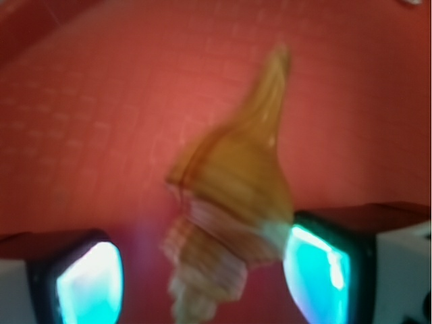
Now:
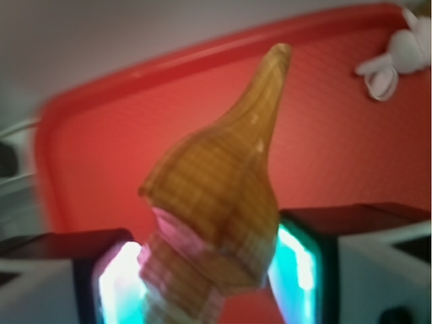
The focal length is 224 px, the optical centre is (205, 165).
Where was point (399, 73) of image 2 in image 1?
out of view
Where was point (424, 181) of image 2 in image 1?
out of view
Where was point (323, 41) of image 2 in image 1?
out of view
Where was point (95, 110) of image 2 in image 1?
out of view
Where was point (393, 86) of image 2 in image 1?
out of view
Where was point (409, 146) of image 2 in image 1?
out of view
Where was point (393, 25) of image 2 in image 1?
out of view
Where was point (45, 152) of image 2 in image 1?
out of view
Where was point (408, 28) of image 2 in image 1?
out of view
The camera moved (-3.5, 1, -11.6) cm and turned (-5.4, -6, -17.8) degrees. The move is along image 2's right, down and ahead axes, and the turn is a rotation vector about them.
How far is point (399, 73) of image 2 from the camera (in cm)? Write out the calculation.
In image 1: out of view, so can't triangulate
Depth by eye ≈ 17.4 cm
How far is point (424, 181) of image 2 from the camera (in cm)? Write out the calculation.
In image 1: out of view, so can't triangulate
Depth by eye ≈ 17.8 cm
